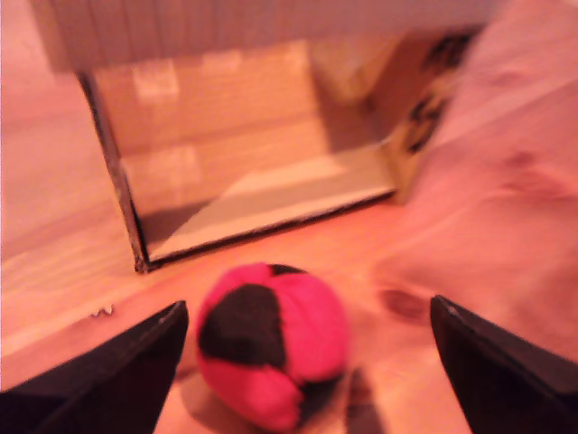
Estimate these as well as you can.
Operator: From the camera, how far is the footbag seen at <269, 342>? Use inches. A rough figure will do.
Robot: 5 inches
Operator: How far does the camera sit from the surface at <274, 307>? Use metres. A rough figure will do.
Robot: 0.14 metres
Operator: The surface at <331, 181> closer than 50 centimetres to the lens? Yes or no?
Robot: yes
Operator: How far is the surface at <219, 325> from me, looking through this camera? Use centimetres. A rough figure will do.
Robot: 14 centimetres
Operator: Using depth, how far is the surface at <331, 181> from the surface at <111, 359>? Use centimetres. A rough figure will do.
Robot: 15 centimetres
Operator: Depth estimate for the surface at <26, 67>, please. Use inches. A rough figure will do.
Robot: 11 inches
